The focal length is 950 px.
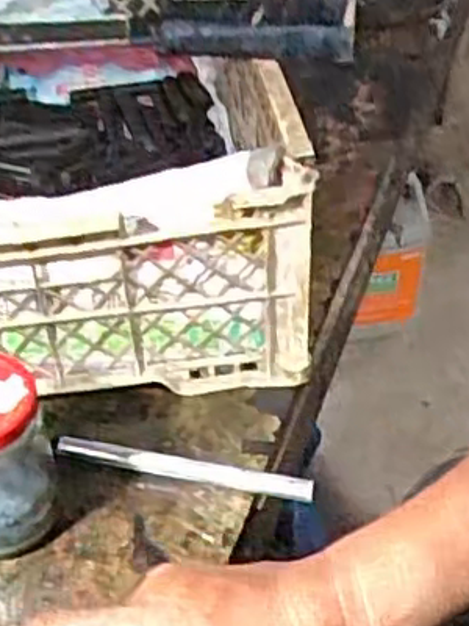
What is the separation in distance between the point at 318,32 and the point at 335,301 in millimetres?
170

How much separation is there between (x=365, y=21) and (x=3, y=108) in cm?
37.3

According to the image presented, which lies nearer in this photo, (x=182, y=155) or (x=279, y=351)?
(x=279, y=351)

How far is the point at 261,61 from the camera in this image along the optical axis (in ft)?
2.057

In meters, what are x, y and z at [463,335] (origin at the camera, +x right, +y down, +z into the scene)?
(0.336, 0.035, 1.405)

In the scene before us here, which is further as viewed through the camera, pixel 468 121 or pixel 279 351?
pixel 468 121

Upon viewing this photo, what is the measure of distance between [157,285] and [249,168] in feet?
0.267

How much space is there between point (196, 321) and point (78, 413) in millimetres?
91

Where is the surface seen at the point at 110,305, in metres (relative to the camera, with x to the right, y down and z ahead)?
(-0.070, -0.003, 0.540)

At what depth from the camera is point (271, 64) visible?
0.620 metres

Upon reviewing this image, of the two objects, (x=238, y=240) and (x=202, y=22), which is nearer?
(x=238, y=240)

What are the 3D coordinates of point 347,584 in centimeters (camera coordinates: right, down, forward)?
(4.2, 10.1, 34.4)

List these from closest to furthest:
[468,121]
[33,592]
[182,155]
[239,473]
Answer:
[33,592] → [239,473] → [182,155] → [468,121]

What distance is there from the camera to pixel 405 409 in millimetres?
1296

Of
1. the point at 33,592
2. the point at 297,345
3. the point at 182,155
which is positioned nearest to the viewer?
the point at 33,592

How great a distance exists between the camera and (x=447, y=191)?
170.4 cm

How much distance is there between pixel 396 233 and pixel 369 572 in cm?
99.8

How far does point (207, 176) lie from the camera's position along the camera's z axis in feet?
1.693

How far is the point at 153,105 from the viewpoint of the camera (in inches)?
32.27

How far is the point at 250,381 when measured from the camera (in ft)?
1.932

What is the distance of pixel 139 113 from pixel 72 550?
436 millimetres

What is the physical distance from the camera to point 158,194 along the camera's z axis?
514mm

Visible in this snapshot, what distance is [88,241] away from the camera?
0.503 meters
